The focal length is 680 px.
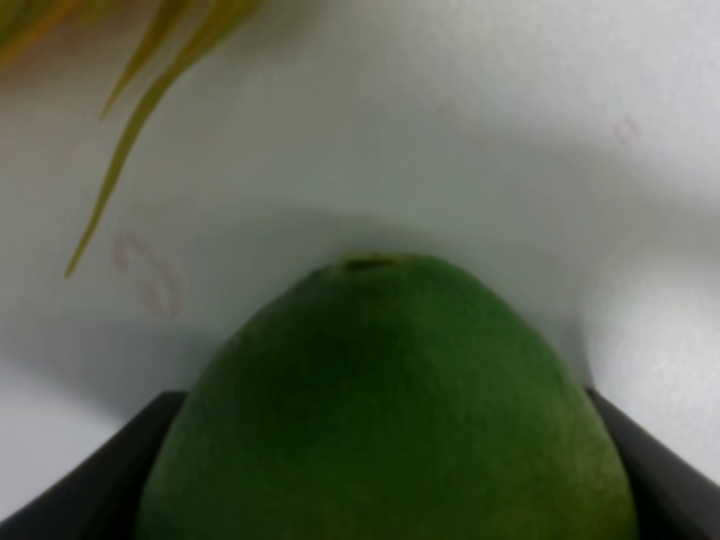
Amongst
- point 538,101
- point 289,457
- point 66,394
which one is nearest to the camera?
point 289,457

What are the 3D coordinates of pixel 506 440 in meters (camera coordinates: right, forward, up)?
(0.017, 0.079, -0.019)

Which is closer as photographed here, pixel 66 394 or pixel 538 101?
pixel 538 101

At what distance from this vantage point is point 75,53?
100mm

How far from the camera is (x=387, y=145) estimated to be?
10.2 centimetres

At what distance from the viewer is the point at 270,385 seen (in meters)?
0.083

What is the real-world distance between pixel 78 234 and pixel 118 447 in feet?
0.123

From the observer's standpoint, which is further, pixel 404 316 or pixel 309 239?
pixel 309 239

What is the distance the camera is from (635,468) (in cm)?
9.1

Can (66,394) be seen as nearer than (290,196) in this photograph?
No

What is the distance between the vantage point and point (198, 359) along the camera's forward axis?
12.2cm

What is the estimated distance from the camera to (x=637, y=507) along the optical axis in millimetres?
88

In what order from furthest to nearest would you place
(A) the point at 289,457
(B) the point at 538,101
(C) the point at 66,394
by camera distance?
(C) the point at 66,394
(B) the point at 538,101
(A) the point at 289,457

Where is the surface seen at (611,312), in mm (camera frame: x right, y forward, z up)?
(41, 111, -6)

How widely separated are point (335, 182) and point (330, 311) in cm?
2.5

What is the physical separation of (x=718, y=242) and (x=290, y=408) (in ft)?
0.231

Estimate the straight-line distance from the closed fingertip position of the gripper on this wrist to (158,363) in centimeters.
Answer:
4.3

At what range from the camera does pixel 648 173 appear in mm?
101

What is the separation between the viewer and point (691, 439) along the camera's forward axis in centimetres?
12.0

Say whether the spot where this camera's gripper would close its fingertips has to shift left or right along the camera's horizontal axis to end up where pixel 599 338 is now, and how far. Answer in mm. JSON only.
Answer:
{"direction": "right", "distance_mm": 35}

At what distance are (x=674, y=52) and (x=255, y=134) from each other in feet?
0.197

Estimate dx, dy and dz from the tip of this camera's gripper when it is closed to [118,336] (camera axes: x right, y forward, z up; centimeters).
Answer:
(-4.7, 0.1, 2.0)

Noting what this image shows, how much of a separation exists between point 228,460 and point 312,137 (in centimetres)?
4.9

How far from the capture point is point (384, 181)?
0.344 feet

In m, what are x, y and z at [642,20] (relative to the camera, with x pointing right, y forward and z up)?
(0.038, 0.092, 0.034)
